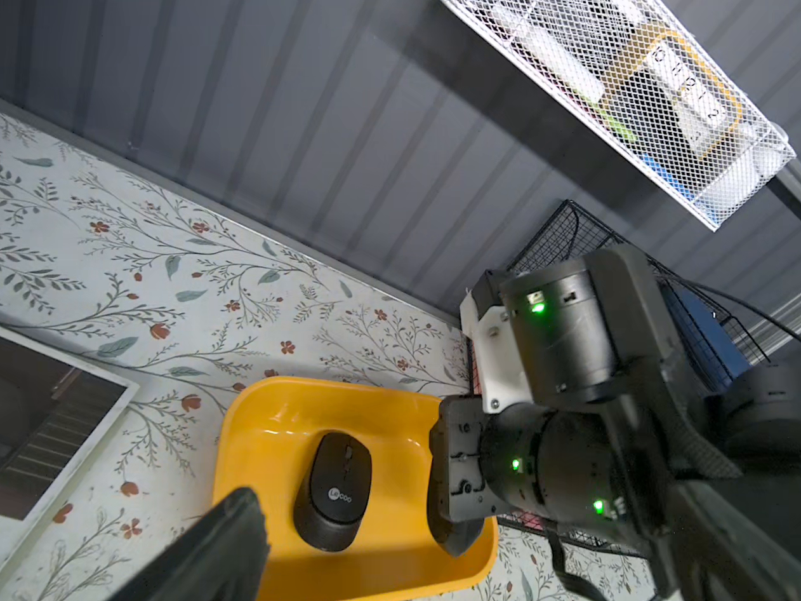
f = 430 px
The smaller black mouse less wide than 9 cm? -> yes
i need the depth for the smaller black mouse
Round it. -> 36 cm
